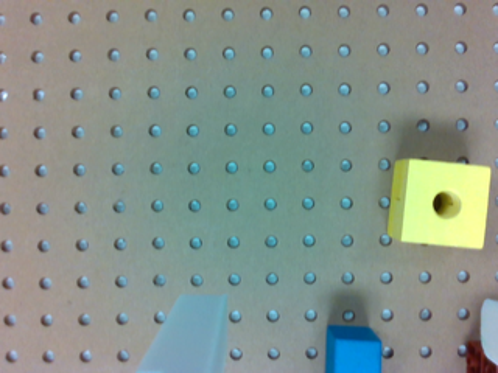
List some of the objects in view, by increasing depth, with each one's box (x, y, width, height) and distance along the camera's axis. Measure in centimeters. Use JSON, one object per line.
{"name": "yellow block", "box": [388, 159, 102, 90], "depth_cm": 28.7}
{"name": "blue block", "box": [325, 325, 56, 48], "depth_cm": 29.0}

